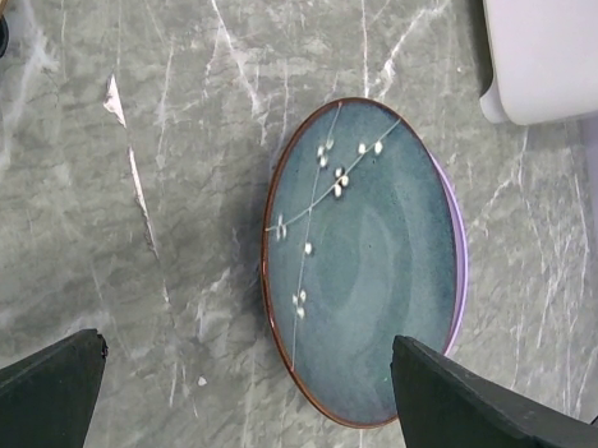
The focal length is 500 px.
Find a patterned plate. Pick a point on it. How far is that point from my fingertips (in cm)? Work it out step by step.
Where the fingertips would meet: at (246, 344), depth ≈ 14.9 cm
Patterned plate: at (363, 259), depth ≈ 34.6 cm
Ahead = object depth - fingertip depth = 34.6 - 14.9 = 19.7 cm
Right of the fingertips ≈ 7.3 cm
Down from the fingertips ≈ -3.5 cm
Straight-line distance = sqrt(ahead^2 + right^2 + down^2) = sqrt(19.7^2 + 7.3^2 + (-3.5)^2) = 21.3 cm
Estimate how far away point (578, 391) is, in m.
0.60
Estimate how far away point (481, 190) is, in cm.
47.5
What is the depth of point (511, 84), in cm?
45.2
